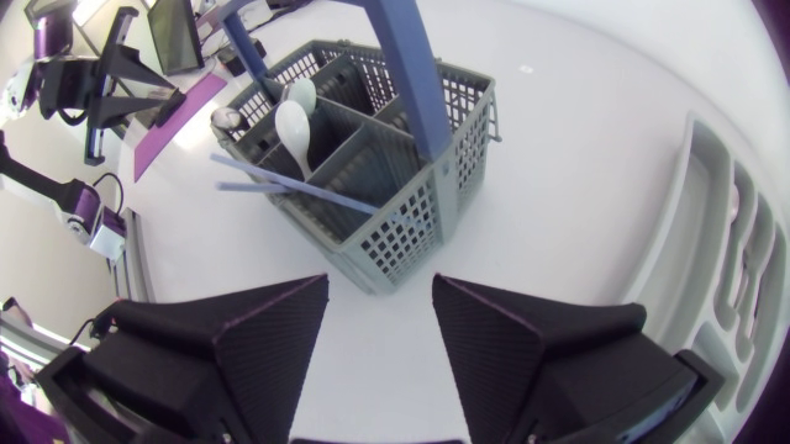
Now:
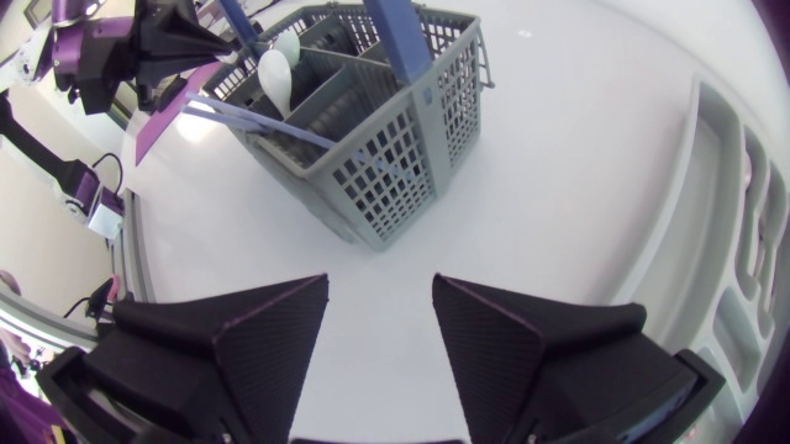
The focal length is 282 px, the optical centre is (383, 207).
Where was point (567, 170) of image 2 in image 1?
[563, 216]
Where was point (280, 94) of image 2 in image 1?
[298, 146]
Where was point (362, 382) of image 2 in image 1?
[374, 410]
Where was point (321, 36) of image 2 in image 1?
[332, 76]
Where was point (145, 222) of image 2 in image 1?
[147, 242]
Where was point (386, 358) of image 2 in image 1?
[397, 388]
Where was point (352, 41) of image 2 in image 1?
[363, 82]
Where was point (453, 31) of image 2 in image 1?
[467, 89]
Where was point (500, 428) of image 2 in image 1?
on the gripper
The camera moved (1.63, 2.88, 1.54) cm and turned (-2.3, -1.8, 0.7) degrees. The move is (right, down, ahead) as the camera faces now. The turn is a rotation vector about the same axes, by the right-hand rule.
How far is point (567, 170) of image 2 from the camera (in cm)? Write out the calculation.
Same point in image 1: (563, 216)
Lens distortion: too large to triangulate
Depth by eye ~ 20.3 cm
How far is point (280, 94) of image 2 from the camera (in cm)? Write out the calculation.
Same point in image 1: (298, 146)
Lens distortion: too large to triangulate
Depth by eye ~ 17.6 cm
